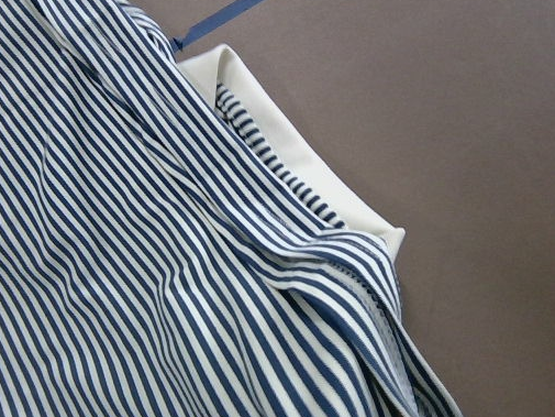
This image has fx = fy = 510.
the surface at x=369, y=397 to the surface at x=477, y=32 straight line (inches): 9.2
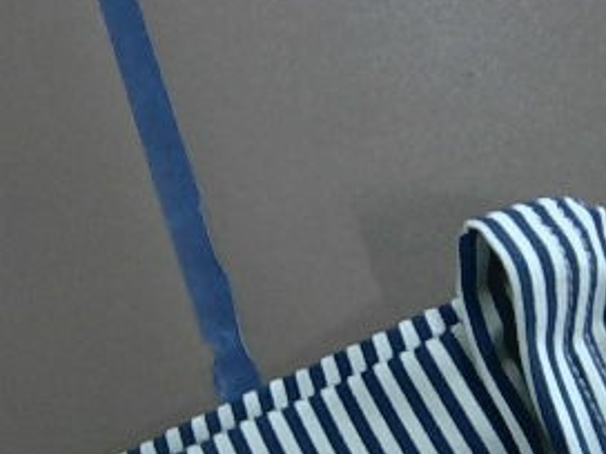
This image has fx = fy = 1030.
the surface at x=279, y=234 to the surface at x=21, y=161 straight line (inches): 2.7
